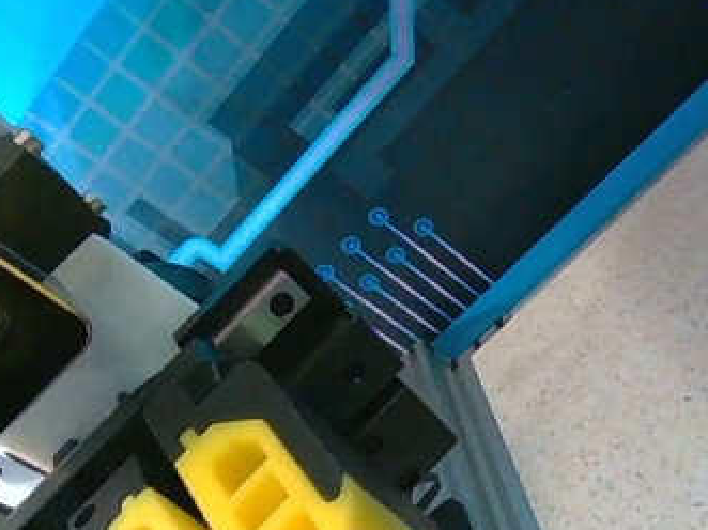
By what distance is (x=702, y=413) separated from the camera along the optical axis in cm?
51.6

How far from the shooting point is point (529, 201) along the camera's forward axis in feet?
2.536

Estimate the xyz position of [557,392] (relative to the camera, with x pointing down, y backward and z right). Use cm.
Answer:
(9.8, -63.2, 15.7)

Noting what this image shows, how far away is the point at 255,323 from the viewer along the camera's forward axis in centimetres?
19.4

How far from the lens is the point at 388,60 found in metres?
0.697

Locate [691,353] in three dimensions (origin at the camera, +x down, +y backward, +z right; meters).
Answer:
(0.060, -0.552, 0.230)

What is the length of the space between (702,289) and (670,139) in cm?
19.2

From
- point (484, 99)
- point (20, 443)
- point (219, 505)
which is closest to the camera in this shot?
point (219, 505)

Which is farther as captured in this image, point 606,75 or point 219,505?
point 606,75

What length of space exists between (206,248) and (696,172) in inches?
16.43

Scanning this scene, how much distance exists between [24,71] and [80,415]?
539 millimetres

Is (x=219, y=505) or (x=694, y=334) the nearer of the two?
(x=219, y=505)

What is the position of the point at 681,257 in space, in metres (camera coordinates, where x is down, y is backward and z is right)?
(-0.005, -0.615, 0.244)

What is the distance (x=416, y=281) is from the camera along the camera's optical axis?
79.9 cm

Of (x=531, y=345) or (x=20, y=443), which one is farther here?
(x=531, y=345)

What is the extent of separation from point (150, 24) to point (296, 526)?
0.585 m

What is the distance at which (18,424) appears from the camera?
192 mm

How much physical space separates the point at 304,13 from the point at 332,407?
52.7cm

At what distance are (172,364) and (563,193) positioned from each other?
0.638 metres

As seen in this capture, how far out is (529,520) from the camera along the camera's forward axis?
1.895ft

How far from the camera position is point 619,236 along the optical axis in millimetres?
684

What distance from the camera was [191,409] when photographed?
17.2 cm

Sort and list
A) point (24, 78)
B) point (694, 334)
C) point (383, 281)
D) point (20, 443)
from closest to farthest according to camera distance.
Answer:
point (20, 443) < point (694, 334) < point (24, 78) < point (383, 281)
